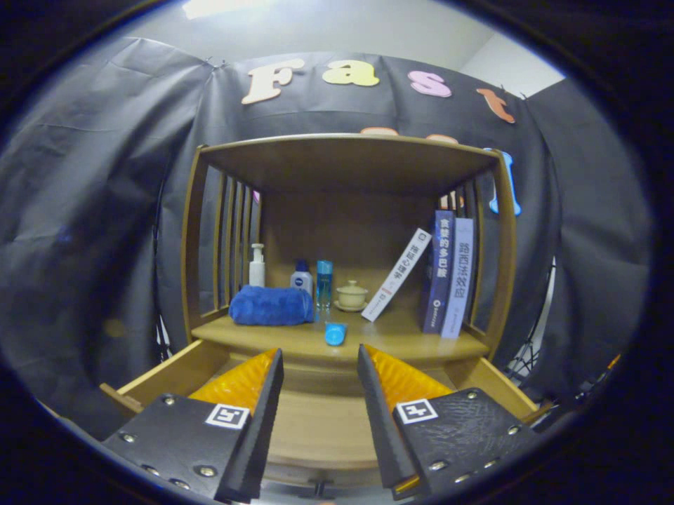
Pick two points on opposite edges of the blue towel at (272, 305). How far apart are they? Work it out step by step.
Actual size ≈ 16.4 cm
Edges: (230, 305), (312, 305)
Size in pixels = 312 − 230 = 82 px
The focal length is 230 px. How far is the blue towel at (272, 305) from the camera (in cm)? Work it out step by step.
Depth = focal length × actual size ÷ size in pixels = 230 × 16.4 ÷ 82 = 46.0 cm
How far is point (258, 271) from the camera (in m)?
0.593
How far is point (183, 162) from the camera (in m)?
0.659
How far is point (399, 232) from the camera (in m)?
0.628
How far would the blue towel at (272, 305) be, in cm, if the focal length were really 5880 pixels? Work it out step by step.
Depth = focal length × actual size ÷ size in pixels = 5880 × 16.4 ÷ 82 = 1176.0 cm
